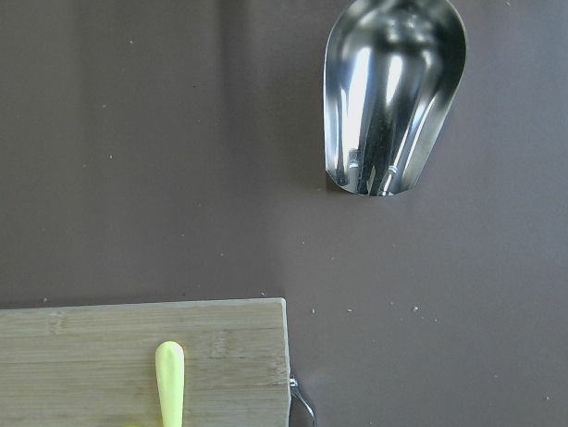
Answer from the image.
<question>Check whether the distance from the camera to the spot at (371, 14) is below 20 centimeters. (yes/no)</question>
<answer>No.</answer>
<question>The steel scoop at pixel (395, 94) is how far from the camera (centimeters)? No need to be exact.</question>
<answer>31 centimeters.</answer>
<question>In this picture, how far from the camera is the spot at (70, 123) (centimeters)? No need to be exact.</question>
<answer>36 centimeters.</answer>
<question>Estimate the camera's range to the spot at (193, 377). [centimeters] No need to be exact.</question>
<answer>34 centimeters.</answer>
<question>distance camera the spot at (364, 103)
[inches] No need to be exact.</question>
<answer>13 inches.</answer>
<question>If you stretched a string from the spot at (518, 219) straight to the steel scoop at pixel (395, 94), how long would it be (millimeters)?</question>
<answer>136 millimeters.</answer>
